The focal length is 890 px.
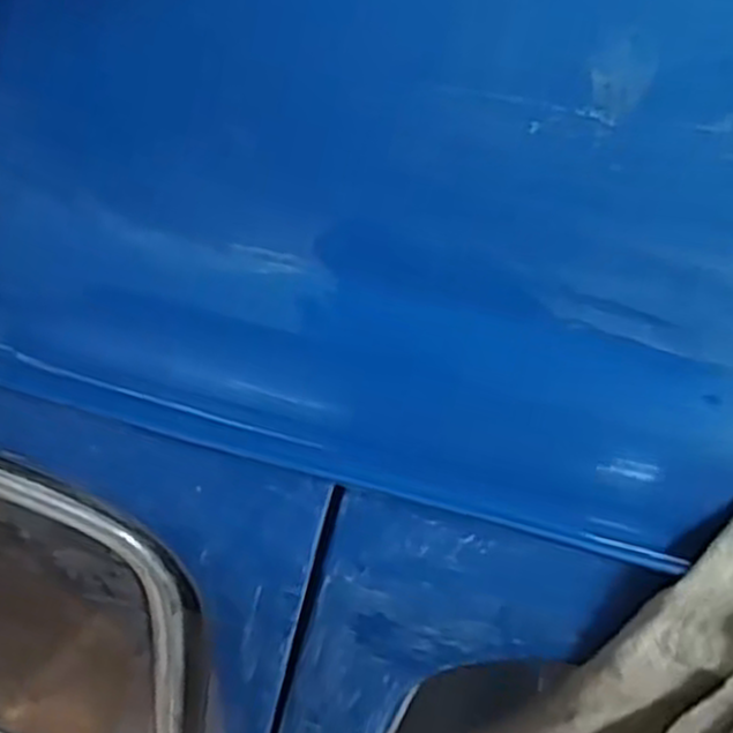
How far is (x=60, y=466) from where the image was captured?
0.328 metres

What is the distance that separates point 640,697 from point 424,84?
0.218 meters

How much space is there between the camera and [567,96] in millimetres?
300

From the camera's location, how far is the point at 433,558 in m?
0.316

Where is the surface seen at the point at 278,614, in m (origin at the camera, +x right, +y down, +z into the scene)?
(-0.035, 0.094, 0.342)

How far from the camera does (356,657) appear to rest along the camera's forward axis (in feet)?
1.145

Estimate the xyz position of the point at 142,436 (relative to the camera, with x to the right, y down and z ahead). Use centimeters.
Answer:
(-8.0, 2.5, 30.9)

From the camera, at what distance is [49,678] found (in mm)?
1546

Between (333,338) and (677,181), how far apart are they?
4.70 inches

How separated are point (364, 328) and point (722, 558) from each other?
129 mm

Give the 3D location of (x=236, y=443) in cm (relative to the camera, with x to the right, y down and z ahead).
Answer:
(-4.6, 2.6, 30.5)

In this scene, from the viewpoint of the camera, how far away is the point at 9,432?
319mm

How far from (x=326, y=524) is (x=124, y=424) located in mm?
80

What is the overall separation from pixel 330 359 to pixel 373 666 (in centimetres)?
12.9

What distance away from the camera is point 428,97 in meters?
0.300

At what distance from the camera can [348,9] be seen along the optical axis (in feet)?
1.003

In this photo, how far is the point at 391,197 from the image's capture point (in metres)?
0.297

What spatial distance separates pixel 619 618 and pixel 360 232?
0.155m
